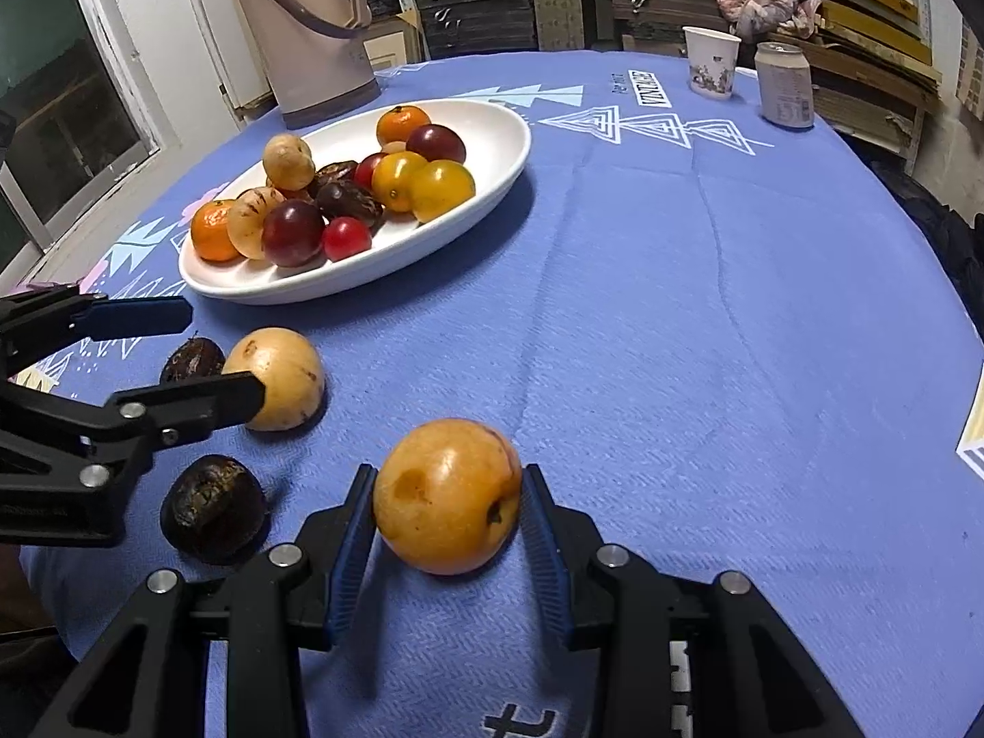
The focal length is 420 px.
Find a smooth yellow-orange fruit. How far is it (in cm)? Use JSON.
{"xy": [446, 497], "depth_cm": 9.6}
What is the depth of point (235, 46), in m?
1.129
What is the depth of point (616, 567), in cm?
7.1
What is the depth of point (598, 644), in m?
0.063
